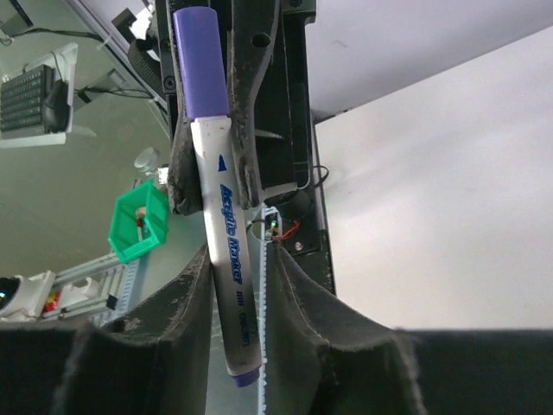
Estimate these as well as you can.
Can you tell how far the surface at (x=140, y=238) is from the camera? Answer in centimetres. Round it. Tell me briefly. The surface at (x=140, y=238) appears at a camera distance of 90 cm.
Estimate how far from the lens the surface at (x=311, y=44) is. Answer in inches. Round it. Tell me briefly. Along the camera's viewing axis, the surface at (x=311, y=44) is 31 in out.
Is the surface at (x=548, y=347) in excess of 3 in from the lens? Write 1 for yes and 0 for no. 0
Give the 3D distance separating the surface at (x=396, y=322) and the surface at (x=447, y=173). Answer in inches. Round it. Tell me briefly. The surface at (x=396, y=322) and the surface at (x=447, y=173) sit about 10 in from each other.
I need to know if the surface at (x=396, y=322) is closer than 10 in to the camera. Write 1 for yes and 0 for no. 0
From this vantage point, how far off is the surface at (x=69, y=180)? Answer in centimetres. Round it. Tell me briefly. The distance between the lens and the surface at (x=69, y=180) is 123 cm.
